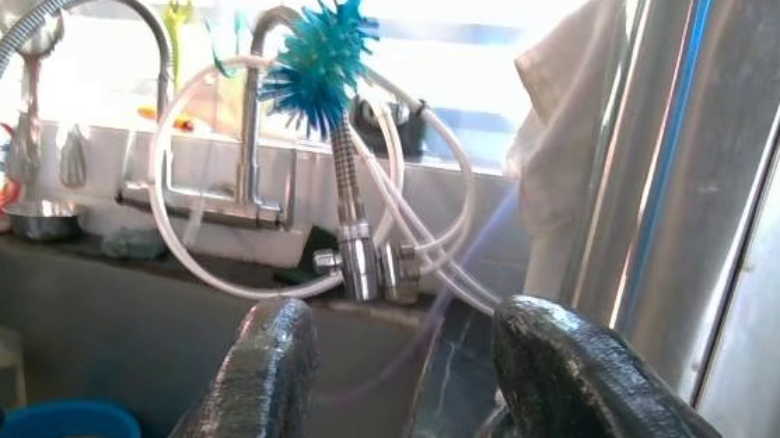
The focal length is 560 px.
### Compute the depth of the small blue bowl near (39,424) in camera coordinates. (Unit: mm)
617

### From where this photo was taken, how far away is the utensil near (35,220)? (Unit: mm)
622

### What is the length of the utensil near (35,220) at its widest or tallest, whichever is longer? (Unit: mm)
74

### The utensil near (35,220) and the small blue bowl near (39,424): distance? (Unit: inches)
8.9

